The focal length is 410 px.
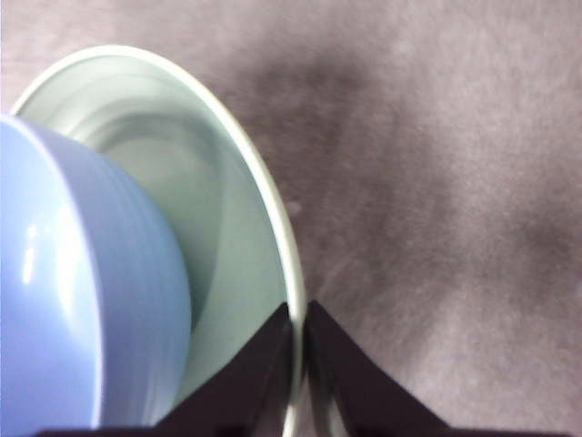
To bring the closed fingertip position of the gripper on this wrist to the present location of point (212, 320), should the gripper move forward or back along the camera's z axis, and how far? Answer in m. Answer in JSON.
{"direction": "forward", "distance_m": 0.024}

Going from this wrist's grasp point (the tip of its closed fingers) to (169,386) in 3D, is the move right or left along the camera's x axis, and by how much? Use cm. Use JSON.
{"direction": "left", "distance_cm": 3.8}

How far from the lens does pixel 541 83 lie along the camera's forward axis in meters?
0.155

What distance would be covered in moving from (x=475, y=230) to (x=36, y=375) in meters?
0.185

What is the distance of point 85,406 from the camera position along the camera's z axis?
0.162 metres

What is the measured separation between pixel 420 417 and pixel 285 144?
0.528 ft

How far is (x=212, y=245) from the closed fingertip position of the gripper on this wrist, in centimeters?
4.6

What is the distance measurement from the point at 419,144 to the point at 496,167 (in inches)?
1.25

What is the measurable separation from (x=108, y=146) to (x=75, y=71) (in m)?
0.030

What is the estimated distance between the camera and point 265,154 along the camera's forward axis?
21.6 centimetres

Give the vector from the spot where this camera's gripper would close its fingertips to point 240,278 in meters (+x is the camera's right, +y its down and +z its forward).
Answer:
(-0.021, -0.009, 0.018)

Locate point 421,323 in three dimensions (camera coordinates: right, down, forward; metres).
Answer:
(0.049, 0.042, 0.163)

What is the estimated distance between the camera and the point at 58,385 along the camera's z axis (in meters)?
0.166

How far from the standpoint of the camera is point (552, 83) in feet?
0.504

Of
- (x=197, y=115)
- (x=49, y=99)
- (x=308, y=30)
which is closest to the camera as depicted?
(x=197, y=115)

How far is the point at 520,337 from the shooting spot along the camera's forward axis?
145mm

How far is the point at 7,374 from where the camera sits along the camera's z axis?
6.55 inches

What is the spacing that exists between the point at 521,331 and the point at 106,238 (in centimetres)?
13.8

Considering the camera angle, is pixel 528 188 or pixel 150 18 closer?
pixel 528 188

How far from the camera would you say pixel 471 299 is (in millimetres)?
155

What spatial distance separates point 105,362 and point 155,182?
0.276 ft

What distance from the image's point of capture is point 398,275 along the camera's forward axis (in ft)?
0.559

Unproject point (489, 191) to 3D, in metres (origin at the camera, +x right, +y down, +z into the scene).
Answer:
(0.074, -0.010, 0.158)

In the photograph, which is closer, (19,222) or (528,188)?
(528,188)

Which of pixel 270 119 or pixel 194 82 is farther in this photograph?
pixel 270 119

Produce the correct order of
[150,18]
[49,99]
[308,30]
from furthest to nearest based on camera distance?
[150,18] > [308,30] > [49,99]

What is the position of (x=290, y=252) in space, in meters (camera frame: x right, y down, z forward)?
(-0.002, 0.009, 0.109)
